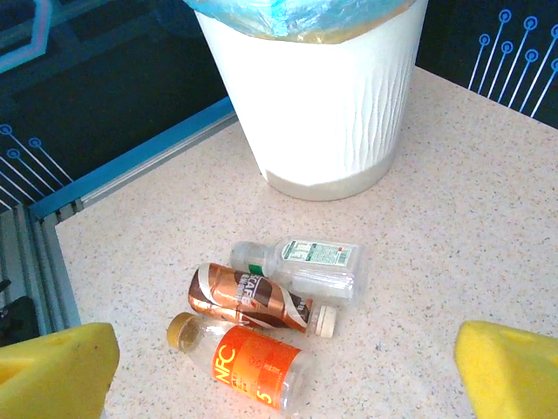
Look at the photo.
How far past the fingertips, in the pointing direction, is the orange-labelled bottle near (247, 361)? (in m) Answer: roughly 0.157 metres
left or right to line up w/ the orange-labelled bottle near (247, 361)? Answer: left
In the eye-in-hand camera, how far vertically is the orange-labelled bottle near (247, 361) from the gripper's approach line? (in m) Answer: down: 0.194 metres
